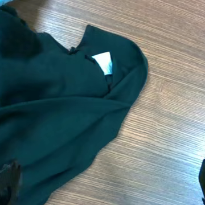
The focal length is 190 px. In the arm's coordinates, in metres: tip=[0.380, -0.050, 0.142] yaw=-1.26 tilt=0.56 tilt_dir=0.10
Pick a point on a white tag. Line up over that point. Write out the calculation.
White tag: pixel (103, 61)
Going straight down, the gripper lands at: (95, 139)
Error right in the picture ~ 0.006 m
Error up in the picture ~ 0.097 m
Picture right, in the arm's axes = (cos(yaw), sin(yaw)) = (cos(-1.26), sin(-1.26)) = (0.306, -0.952)
Picture up, in the arm's axes = (-sin(yaw), cos(yaw)) = (0.952, 0.306)
Move = error right * picture right + error up * picture up = 0.006 * (0.306, -0.952) + 0.097 * (0.952, 0.306) = (0.094, 0.024) m
Target = tip + move = (0.380, -0.050) + (0.094, 0.024) = (0.474, -0.026) m
Distance to move = sqrt(0.094**2 + 0.024**2) = 0.097 m
Lined up already (within 0.02 m)? 0.097 >= 0.02, so no
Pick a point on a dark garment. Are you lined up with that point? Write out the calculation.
Dark garment: pixel (44, 114)
Going straight down, the gripper lands at: (95, 139)
Error right in the picture ~ -0.055 m
Error up in the picture ~ 0.029 m
Picture right, in the arm's axes = (cos(yaw), sin(yaw)) = (cos(-1.26), sin(-1.26)) = (0.306, -0.952)
Picture up, in the arm's axes = (-sin(yaw), cos(yaw)) = (0.952, 0.306)
Move = error right * picture right + error up * picture up = -0.055 * (0.306, -0.952) + 0.029 * (0.952, 0.306) = (0.011, 0.061) m
Target = tip + move = (0.380, -0.050) + (0.011, 0.061) = (0.391, 0.011) m
Distance to move = sqrt(0.011**2 + 0.061**2) = 0.062 m
Lined up (within 0.02 m)? 0.062 >= 0.02, so no
